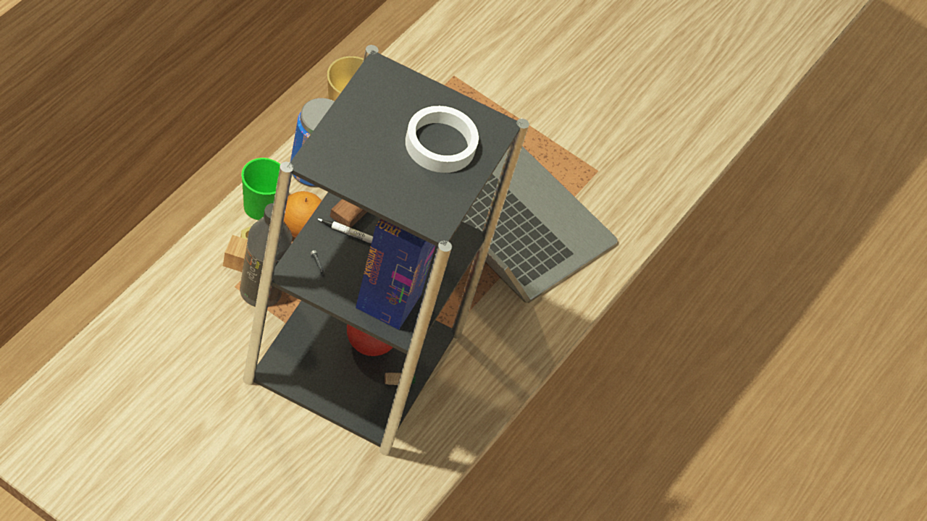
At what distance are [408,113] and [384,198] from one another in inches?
5.96

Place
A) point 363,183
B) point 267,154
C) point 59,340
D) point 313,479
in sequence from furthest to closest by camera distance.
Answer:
1. point 267,154
2. point 59,340
3. point 313,479
4. point 363,183

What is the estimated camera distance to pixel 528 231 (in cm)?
333.6

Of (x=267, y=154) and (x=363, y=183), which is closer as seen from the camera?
(x=363, y=183)

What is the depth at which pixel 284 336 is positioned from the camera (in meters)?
3.14

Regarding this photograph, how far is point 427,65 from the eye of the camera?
352.5 cm

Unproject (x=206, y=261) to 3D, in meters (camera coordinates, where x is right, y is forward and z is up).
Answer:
(-0.400, 3.203, -0.002)

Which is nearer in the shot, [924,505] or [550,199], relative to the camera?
[550,199]

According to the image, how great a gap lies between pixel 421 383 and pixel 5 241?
84.0 centimetres

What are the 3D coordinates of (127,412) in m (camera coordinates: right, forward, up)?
(-0.493, 3.020, -0.223)

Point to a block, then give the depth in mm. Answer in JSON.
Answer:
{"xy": [346, 213], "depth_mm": 2949}

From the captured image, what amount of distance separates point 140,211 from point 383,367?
3.240ft

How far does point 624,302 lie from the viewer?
4.08 metres

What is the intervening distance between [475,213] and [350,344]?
0.34m

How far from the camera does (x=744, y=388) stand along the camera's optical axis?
400.5 cm

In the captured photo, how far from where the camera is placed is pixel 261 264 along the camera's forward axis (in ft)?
10.10

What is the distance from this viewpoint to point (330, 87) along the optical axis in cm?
336.1

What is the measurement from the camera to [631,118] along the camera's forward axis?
11.609 feet
